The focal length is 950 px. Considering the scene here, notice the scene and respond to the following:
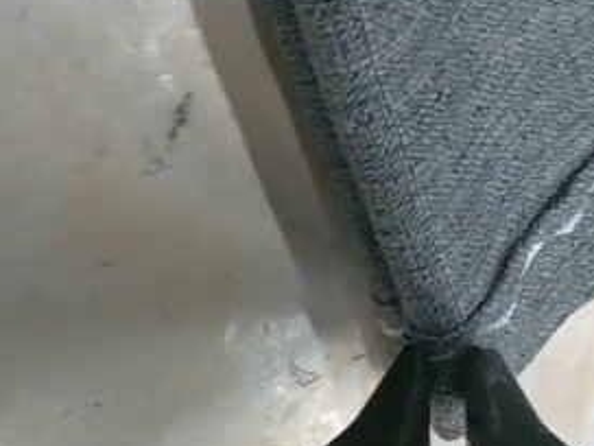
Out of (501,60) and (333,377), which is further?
(333,377)

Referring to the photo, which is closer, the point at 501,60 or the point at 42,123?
the point at 42,123

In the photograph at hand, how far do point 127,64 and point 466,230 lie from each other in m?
0.057

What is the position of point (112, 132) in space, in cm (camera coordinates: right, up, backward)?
(-2.2, 1.1, -12.1)

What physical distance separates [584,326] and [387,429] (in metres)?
0.112

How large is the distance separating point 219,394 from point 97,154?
0.153 feet

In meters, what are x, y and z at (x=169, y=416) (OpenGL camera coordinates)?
(-0.018, -0.029, -0.145)

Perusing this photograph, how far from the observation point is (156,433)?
145mm

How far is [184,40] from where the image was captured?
0.400 feet

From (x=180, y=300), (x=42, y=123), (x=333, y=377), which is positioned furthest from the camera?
(x=333, y=377)

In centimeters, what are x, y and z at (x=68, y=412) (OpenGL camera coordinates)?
(-3.0, -2.6, -13.4)

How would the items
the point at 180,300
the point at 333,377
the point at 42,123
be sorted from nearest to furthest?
the point at 42,123
the point at 180,300
the point at 333,377

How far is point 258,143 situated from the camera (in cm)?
13.5

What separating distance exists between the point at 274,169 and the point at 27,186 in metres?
0.035

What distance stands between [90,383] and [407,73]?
0.061 meters

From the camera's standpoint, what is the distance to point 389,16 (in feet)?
0.418

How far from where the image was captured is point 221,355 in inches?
5.76

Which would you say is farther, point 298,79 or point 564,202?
point 564,202

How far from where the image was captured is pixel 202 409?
0.148 m

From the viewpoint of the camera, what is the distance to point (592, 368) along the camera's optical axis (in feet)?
0.708

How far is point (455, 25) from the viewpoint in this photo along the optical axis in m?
0.135

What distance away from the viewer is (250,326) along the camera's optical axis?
14.7 centimetres
